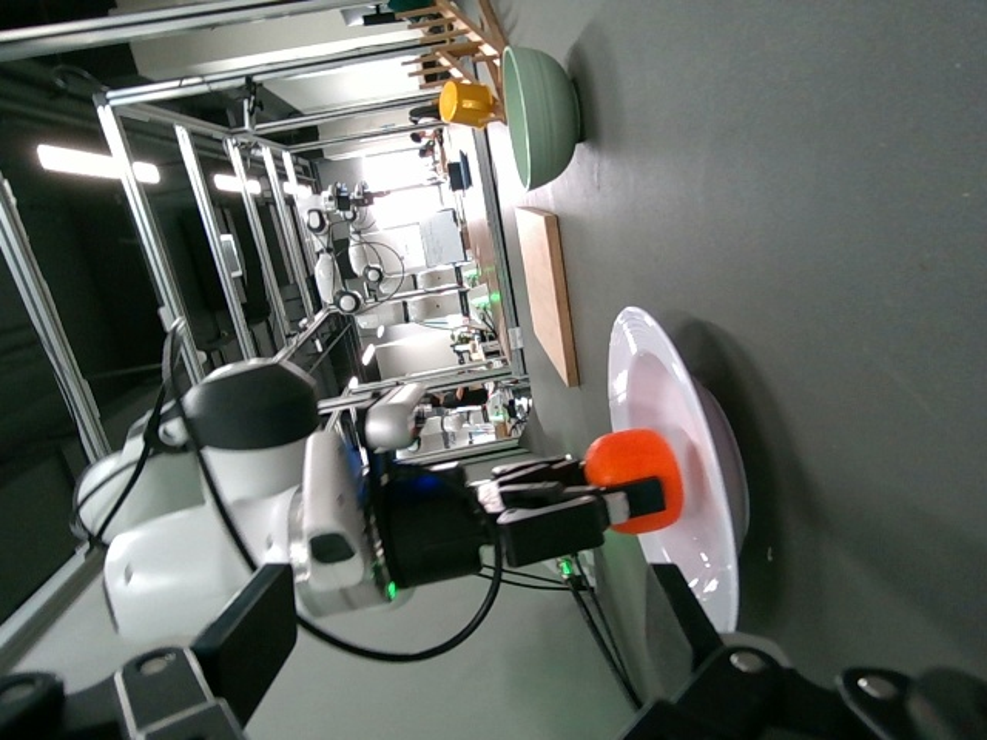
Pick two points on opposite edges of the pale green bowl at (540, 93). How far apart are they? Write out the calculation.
Actual size ≈ 11.3 cm
Opposite edges: (532, 49), (553, 178)
Apparent size = sqrt((553 - 532)^2 + (178 - 49)^2) = 131 px
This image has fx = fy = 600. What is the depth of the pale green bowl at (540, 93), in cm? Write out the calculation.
Depth = focal length * actual size / apparent size = 600 * 11.3 / 131 = 51.8 cm
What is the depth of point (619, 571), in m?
0.78
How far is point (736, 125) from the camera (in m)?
0.27
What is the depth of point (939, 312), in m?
0.18
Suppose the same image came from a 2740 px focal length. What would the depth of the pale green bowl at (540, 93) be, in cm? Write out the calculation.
Depth = focal length * actual size / apparent size = 2740 * 11.3 / 131 = 236.4 cm
